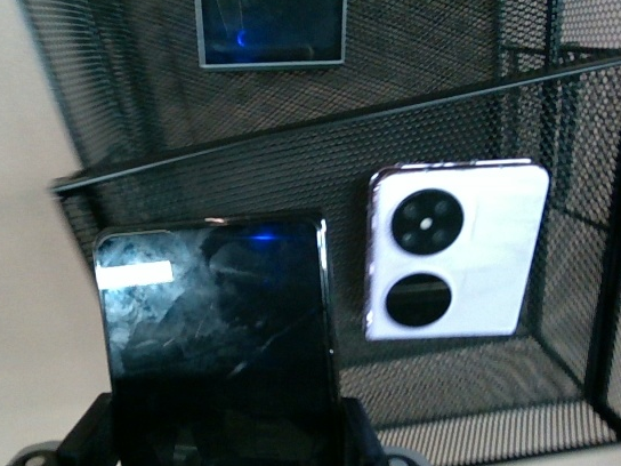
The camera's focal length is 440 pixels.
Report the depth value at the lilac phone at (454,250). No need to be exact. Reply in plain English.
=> The distance from the camera to the lilac phone at (454,250) is 20 cm.
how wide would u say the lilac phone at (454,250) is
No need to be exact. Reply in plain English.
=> Side to side, the width of the lilac phone at (454,250) is about 8 cm.
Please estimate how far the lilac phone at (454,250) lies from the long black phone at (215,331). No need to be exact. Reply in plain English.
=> The Euclidean distance from the lilac phone at (454,250) to the long black phone at (215,331) measures 12 cm.
